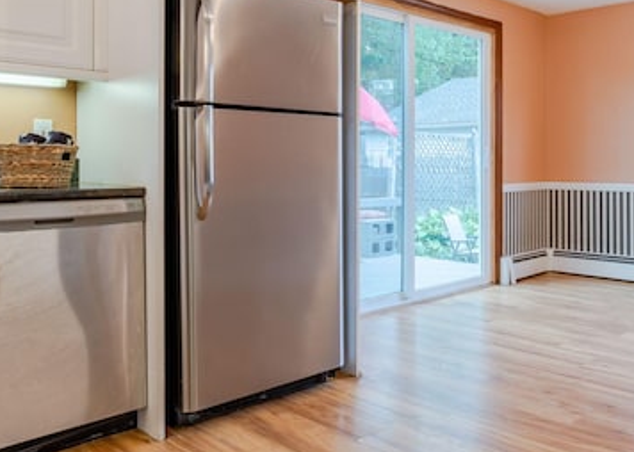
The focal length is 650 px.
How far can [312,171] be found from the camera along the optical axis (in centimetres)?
271

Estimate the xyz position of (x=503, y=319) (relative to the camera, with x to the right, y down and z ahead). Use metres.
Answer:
(1.15, 0.57, 3.97)

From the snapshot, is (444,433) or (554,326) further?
(554,326)

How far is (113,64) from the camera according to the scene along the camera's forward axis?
2.54m

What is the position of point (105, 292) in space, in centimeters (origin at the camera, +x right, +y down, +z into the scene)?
(-70, 22, 235)

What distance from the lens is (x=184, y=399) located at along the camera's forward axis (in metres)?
2.47

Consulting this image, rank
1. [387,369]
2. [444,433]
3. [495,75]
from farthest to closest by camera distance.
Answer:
[495,75], [387,369], [444,433]

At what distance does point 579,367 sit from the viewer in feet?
9.95

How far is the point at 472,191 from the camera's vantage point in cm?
496

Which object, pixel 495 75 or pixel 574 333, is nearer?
pixel 574 333

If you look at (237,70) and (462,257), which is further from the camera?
(462,257)

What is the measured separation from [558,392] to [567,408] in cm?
18

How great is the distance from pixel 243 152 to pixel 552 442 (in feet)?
4.96

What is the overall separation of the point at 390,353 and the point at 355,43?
1.56 metres

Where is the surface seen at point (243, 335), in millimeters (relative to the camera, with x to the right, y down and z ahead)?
(-269, 405, 2568)

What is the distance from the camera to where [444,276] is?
4.80 m

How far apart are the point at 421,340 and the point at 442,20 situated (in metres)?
2.30

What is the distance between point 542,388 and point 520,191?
2721 millimetres

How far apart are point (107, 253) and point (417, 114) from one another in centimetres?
267

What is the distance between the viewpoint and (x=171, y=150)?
7.91 feet

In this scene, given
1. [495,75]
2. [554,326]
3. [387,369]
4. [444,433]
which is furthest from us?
[495,75]

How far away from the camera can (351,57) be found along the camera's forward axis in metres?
2.90

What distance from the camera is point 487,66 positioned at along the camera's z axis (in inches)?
192
